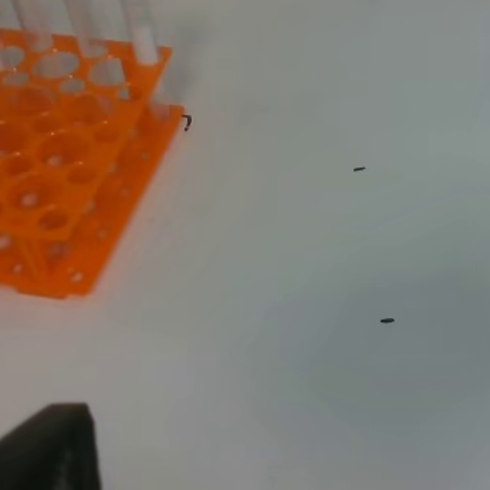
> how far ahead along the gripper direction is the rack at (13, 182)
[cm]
approximately 35 cm
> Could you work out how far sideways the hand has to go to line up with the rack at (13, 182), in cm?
left: 20 cm
